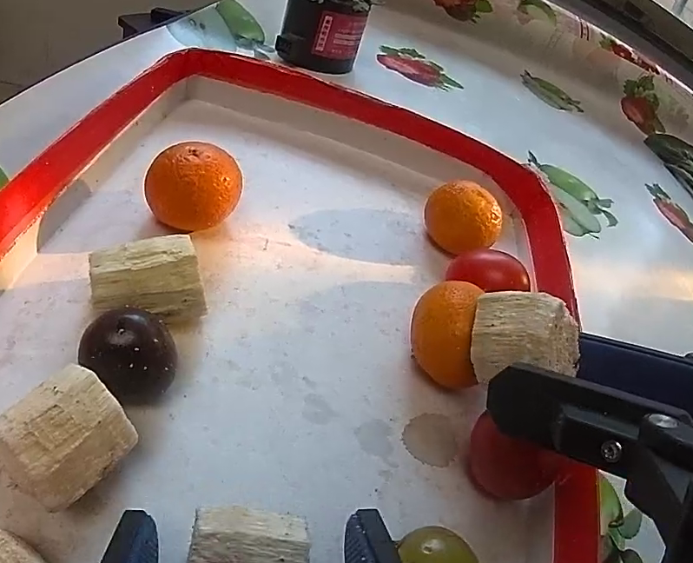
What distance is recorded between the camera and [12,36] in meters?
1.510

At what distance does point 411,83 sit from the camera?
15.82 inches

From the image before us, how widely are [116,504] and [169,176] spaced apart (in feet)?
0.371

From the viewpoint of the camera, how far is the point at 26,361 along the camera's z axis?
0.457 ft

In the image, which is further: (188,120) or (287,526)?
(188,120)

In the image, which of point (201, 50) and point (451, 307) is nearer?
point (451, 307)

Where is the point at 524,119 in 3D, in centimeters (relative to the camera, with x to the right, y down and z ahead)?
(15.6, -14.3, 43.3)

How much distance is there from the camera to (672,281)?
1.075 ft

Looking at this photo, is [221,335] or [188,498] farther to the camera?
[221,335]

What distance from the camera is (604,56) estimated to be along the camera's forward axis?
586 mm

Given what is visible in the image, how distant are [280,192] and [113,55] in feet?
0.432

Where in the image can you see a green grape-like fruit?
(442, 561)

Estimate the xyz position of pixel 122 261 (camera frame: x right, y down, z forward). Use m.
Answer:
(-0.065, -0.008, 0.148)

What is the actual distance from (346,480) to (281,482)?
1.9 cm

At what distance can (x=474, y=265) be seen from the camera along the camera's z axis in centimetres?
20.3

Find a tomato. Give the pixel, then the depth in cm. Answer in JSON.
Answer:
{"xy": [490, 270], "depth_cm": 20.0}

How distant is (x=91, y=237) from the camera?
0.184m

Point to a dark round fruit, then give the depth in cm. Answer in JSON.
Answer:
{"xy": [129, 355], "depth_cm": 13.0}

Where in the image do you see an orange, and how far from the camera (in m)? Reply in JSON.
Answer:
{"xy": [192, 186], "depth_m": 0.182}

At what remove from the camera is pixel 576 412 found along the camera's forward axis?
0.374 ft

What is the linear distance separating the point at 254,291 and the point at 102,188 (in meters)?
0.082
